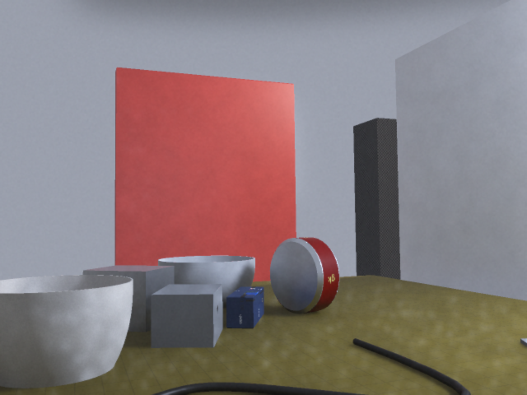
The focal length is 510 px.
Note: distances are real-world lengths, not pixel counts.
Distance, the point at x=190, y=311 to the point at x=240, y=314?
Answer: 8.4 centimeters
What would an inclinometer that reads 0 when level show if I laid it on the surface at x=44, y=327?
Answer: 84 deg
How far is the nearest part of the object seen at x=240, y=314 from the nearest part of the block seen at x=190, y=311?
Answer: 0.6 centimeters
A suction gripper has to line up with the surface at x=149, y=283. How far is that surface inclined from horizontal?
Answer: 90 deg
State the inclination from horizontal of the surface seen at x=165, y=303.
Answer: 90 deg
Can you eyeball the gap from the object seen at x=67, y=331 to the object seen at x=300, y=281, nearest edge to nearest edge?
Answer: 21.8 centimeters
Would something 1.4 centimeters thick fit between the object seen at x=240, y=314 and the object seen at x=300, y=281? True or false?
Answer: True
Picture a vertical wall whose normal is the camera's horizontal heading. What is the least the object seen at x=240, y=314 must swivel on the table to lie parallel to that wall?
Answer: 82 deg
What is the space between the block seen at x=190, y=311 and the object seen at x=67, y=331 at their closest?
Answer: 2.7 centimeters
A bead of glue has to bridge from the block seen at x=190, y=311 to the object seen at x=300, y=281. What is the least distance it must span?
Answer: 10.6 centimeters
